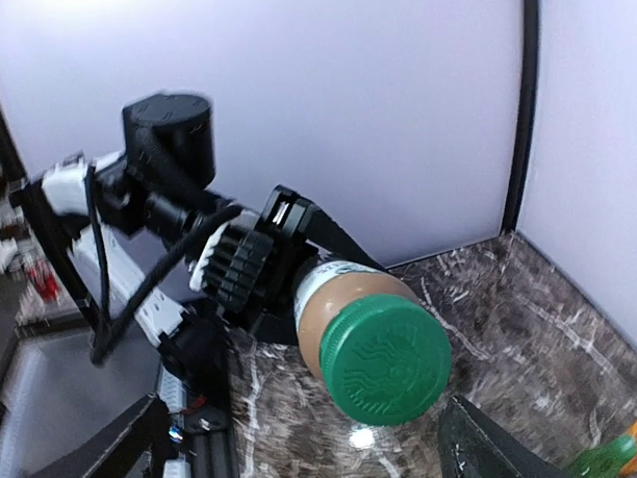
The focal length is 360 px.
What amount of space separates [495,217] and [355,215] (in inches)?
15.42

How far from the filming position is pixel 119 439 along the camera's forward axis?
63mm

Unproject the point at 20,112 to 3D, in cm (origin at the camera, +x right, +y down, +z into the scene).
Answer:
(-48.6, -20.7, 41.4)

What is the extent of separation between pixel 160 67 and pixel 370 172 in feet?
1.345

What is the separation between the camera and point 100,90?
0.447 metres

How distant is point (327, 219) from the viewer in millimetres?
226

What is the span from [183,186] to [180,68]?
1.145ft

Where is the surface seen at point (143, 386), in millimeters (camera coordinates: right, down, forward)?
(-308, 263, 540)

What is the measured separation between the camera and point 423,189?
0.709 meters

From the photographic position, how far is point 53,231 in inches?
16.43

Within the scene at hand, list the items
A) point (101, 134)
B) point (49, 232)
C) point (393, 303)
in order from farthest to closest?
point (101, 134), point (49, 232), point (393, 303)

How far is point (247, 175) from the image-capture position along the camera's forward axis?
59.5 centimetres

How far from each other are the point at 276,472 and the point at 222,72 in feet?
1.930

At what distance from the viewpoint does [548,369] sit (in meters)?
0.486

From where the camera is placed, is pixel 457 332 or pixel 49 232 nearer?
pixel 49 232

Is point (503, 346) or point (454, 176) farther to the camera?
point (454, 176)

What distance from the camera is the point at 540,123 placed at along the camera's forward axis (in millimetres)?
648

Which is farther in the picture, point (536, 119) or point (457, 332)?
point (536, 119)

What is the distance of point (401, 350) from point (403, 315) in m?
0.011

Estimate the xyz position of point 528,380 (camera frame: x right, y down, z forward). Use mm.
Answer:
(341, 228, 479)

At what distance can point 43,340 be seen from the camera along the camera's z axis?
63.6 centimetres

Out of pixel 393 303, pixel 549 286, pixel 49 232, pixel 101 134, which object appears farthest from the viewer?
pixel 549 286

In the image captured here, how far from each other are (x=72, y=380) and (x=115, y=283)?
0.317m
